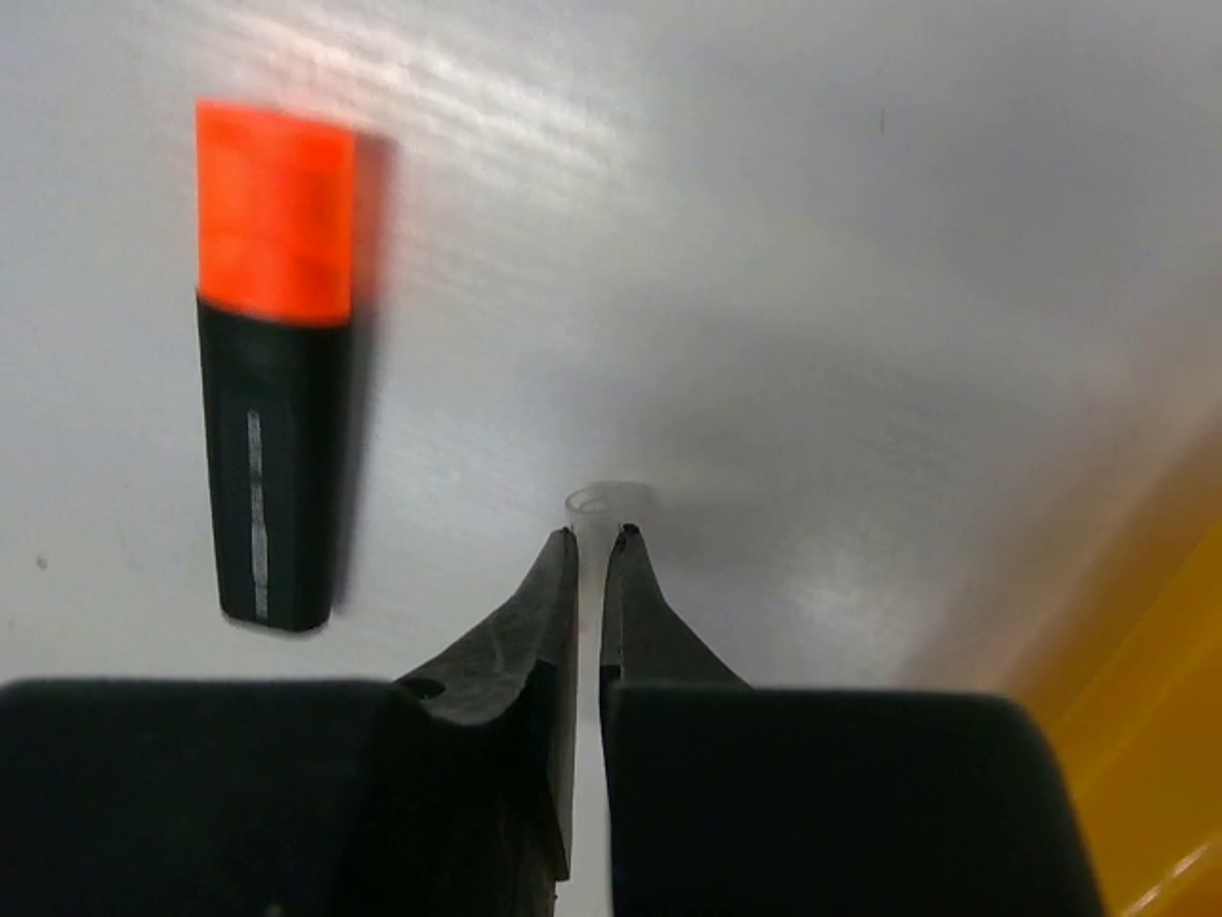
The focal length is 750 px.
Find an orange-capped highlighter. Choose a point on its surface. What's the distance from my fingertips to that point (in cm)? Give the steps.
Where the fingertips would meet: at (597, 549), depth ≈ 14.9 cm
Orange-capped highlighter: at (277, 172), depth ≈ 12.0 cm
Ahead = object depth − fingertip depth = 12.0 − 14.9 = -2.9 cm
Right of the fingertips ≈ -5.0 cm
Down from the fingertips ≈ -6.4 cm
Straight-line distance = √(ahead² + right² + down²) = √((-2.9)² + (-5.0)² + (-6.4)²) = 8.6 cm
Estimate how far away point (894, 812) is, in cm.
3.0
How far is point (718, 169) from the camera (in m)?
0.128
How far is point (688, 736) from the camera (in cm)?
3.2
